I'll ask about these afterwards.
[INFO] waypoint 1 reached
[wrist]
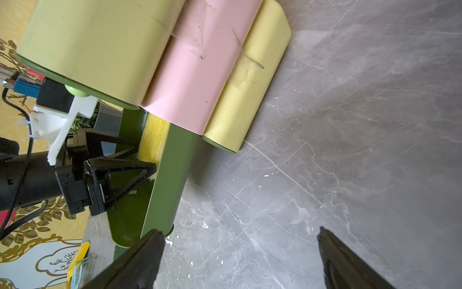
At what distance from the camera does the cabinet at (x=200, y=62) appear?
16.8 centimetres
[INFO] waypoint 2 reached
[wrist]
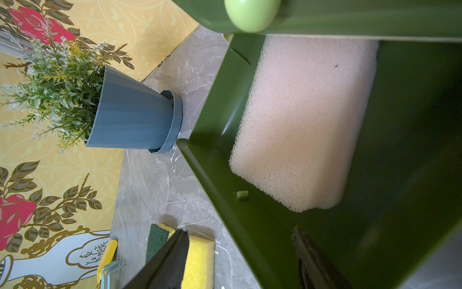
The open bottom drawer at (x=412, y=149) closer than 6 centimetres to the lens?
No
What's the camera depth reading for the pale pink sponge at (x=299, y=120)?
10.3 centimetres
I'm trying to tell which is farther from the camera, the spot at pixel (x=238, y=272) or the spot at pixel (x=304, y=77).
The spot at pixel (x=238, y=272)
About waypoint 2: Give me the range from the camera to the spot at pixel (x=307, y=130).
9.9 centimetres
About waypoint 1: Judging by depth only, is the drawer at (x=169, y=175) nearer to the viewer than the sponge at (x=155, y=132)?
Yes
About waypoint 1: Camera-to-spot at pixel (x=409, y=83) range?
16.5 centimetres
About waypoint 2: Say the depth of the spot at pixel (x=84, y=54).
24.8 centimetres
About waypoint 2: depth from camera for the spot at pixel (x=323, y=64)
9.9 centimetres
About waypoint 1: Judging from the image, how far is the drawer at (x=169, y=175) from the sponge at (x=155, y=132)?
10.8 centimetres
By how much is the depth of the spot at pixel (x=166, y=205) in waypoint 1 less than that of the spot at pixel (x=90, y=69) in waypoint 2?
5.8 centimetres
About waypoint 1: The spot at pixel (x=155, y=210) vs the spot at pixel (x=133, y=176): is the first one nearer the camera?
Yes
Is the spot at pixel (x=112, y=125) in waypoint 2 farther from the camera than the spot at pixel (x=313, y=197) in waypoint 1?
Yes
